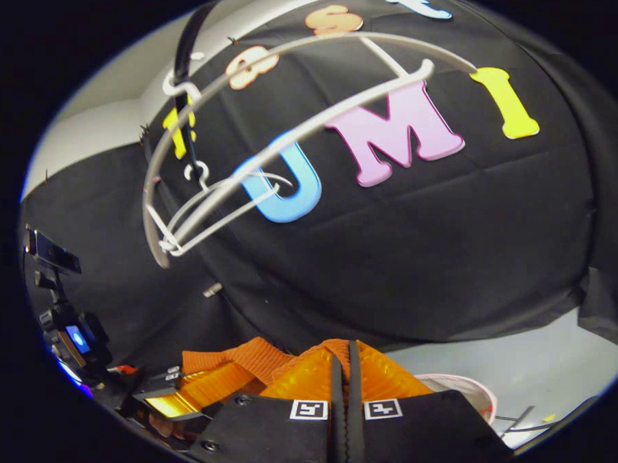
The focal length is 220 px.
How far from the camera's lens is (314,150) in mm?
626

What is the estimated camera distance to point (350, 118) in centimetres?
54.2

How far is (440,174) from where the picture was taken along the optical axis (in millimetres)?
506

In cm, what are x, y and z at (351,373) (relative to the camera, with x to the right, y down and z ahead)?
(1.8, 8.3, 9.0)

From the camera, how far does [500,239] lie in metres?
0.494

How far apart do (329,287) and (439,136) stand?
2.265ft

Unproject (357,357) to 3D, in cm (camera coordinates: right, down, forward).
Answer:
(2.5, 8.2, 10.5)

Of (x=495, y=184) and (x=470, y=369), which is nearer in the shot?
(x=495, y=184)

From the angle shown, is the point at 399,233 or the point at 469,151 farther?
the point at 399,233

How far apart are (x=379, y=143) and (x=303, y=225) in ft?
1.239

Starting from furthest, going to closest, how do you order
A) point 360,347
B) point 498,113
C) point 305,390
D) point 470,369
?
point 470,369 → point 498,113 → point 360,347 → point 305,390

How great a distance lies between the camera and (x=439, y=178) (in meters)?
0.511

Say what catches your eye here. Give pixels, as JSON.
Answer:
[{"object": "laundry hamper", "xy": [471, 387]}, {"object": "light floor", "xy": [532, 367]}]

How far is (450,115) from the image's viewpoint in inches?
16.88

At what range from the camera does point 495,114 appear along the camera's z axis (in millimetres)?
361

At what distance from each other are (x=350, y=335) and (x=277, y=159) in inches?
36.27

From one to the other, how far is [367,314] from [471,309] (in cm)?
43.1

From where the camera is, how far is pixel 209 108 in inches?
27.89
